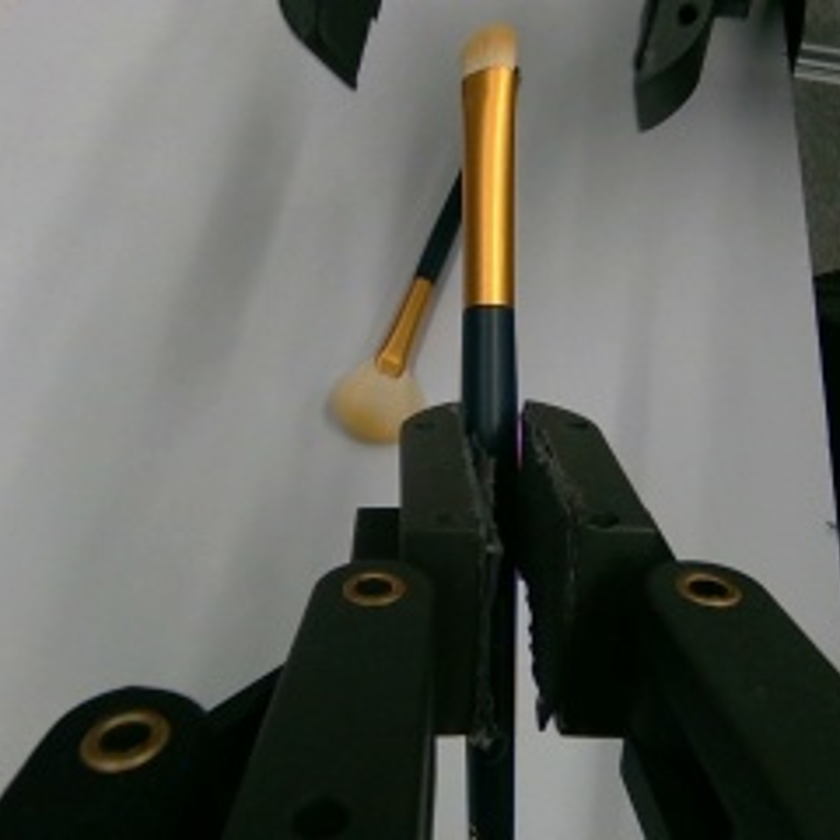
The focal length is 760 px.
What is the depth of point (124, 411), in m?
0.221
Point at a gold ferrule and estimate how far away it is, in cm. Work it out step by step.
Position in the image: (491, 82)
Opposite edges: (490, 68), (490, 302)
Span in the image = 302 - 68 = 234 px
Physical span ≈ 2.8 cm
Distance = focal length × physical span / span in the image = 760 × 2.8 / 234 = 9.1 cm
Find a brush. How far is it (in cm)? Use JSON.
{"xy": [379, 393], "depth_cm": 21.8}
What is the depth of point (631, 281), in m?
0.248
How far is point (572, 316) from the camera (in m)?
0.241
